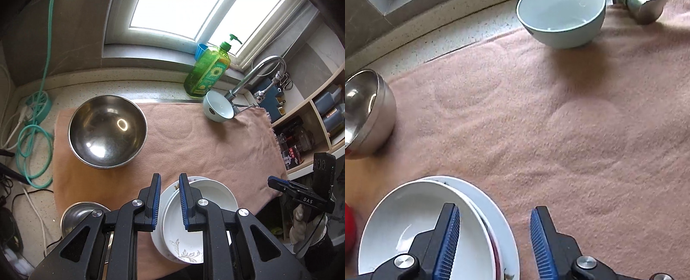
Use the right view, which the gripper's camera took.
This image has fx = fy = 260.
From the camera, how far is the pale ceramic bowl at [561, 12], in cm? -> 31.5 cm.
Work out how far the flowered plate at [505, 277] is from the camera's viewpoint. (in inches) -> It's 8.5 in away.
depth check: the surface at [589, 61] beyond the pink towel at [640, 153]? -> Yes.
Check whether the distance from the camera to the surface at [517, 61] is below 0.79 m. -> Yes.
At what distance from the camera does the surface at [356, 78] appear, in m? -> It's roughly 0.364 m from the lens.
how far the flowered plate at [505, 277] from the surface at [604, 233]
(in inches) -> Somewhere around 3.9 in.
